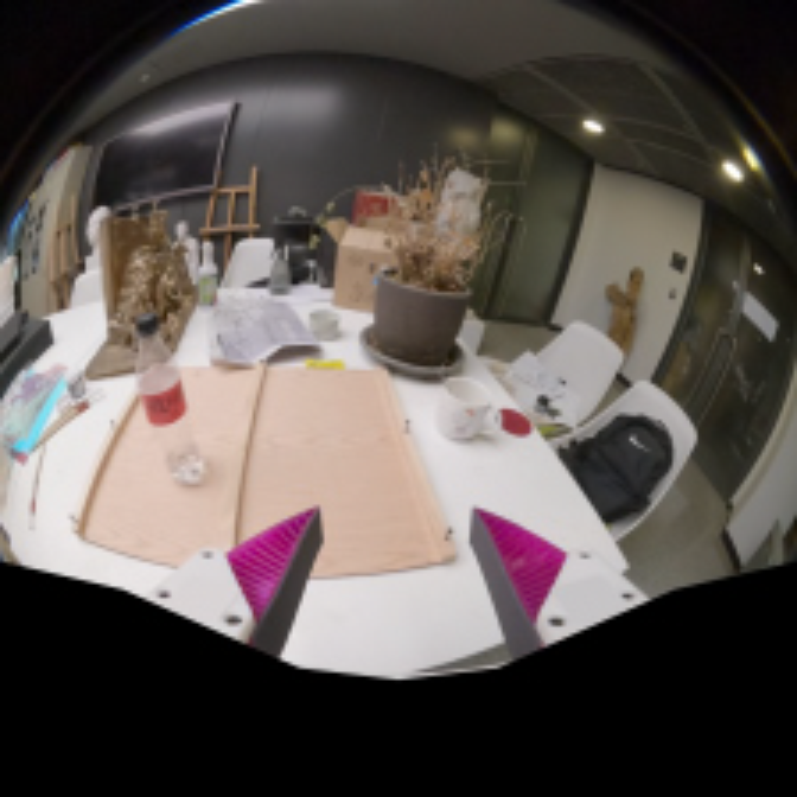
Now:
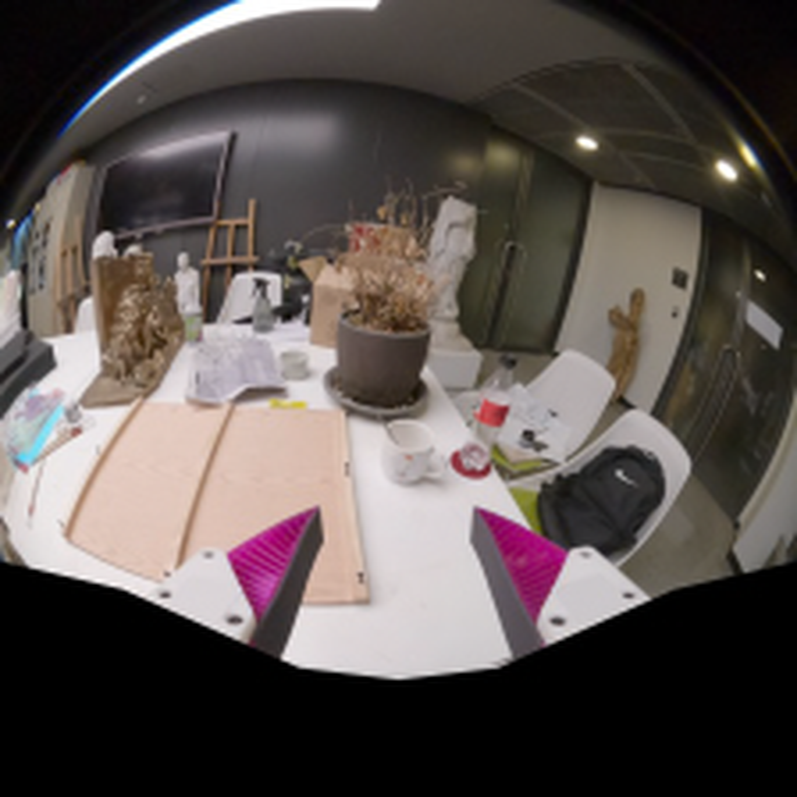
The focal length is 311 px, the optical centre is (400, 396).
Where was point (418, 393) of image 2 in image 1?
[453, 354]
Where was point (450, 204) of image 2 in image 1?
[457, 176]
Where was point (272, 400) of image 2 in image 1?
[306, 360]
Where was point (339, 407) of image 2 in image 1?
[380, 366]
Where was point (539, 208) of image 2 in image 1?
[540, 184]
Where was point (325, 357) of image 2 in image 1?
[351, 318]
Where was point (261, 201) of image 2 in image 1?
[264, 169]
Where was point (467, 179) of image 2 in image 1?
[472, 153]
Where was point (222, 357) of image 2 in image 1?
[242, 319]
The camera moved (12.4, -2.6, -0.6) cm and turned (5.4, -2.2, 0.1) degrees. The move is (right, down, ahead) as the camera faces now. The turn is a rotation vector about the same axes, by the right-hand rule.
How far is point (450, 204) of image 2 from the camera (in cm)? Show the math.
In image 1: (457, 176)
Lens distortion: too large to triangulate
Depth by eye ≈ 205.7 cm
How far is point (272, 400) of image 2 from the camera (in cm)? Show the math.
In image 1: (306, 360)
Lens distortion: too large to triangulate
Depth by eye ≈ 71.3 cm
